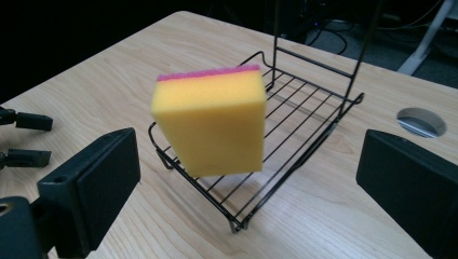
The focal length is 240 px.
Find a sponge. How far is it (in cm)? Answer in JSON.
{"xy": [209, 101], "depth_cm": 13.7}
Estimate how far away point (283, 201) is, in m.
0.237
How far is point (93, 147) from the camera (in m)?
0.074
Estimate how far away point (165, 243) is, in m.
0.224
